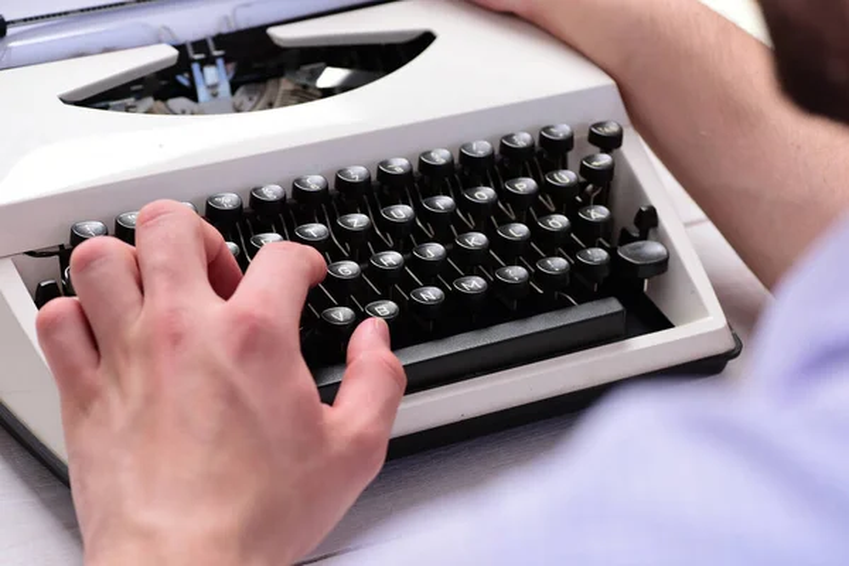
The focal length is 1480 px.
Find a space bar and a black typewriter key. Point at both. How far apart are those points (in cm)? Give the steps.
Space bar: pixel (500, 347), depth ≈ 57.1 cm
Black typewriter key: pixel (643, 259), depth ≈ 59.9 cm
Offset in the image plane ≈ 6.8 cm
Depth offset = 59.9 - 57.1 = 2.8 cm
Straight-line distance = sqrt(offset in the image plane^2 + depth offset^2) = sqrt(6.8^2 + 2.8^2) = 7.4 cm
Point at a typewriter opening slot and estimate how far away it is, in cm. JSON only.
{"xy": [253, 75], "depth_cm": 70.8}
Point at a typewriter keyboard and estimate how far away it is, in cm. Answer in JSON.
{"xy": [452, 253], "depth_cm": 60.9}
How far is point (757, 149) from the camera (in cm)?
62.4
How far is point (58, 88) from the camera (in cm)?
63.9
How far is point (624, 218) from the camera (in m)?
0.652
